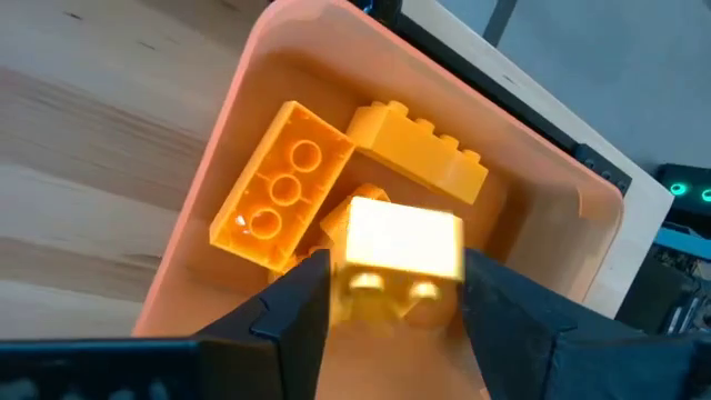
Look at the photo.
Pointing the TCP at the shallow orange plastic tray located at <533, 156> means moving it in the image up.
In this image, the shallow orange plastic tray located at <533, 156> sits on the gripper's right.
